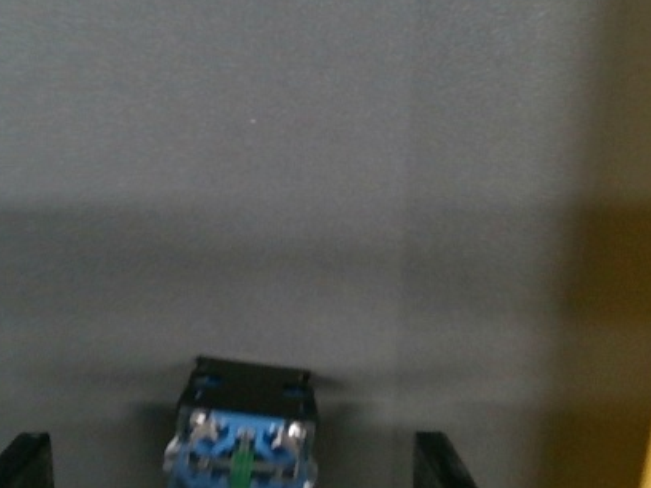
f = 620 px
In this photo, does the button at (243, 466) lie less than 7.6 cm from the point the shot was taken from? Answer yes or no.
No
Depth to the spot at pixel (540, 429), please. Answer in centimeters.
18.6 cm
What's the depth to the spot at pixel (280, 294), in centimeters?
17.1 cm
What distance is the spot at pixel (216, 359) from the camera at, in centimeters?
17.5 cm
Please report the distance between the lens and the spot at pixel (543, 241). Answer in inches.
6.7 in
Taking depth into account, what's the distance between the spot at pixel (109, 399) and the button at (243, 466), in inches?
2.0 in
